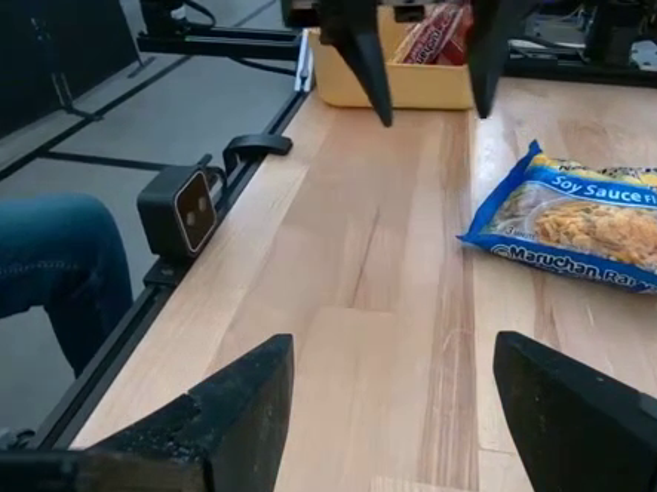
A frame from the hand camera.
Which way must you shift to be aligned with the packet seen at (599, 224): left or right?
With the gripper as reference, the packet seen at (599, 224) sits to the right.
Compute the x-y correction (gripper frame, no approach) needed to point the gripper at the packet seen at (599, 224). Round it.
The sideways and vertical offset from the gripper's axis to the packet seen at (599, 224) is 14 centimeters to the right and 2 centimeters down.
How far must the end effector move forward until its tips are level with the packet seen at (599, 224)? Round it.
To be level with the packet seen at (599, 224), the gripper must still advance 19 centimeters.
